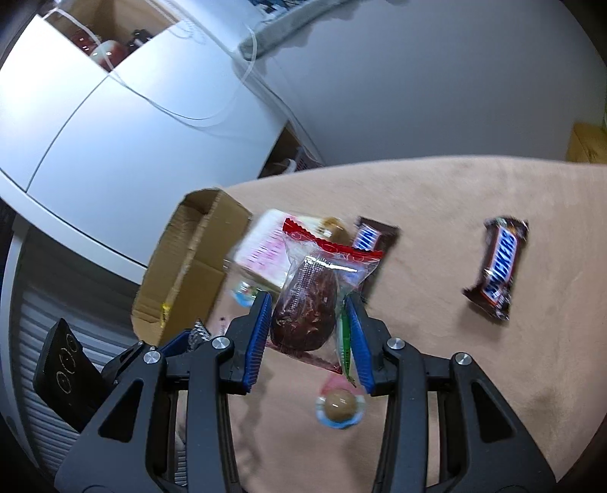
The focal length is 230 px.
Estimate the distance from the camera to the spot at pixel (183,105). [inches] Around 17.7 in.
Estimate the distance from the camera to the dark brown snack @ (309,303). [inches] Around 4.1 in.
Estimate the distance from the camera to the spot at pixel (452,187). [inches] Around 7.3 in.
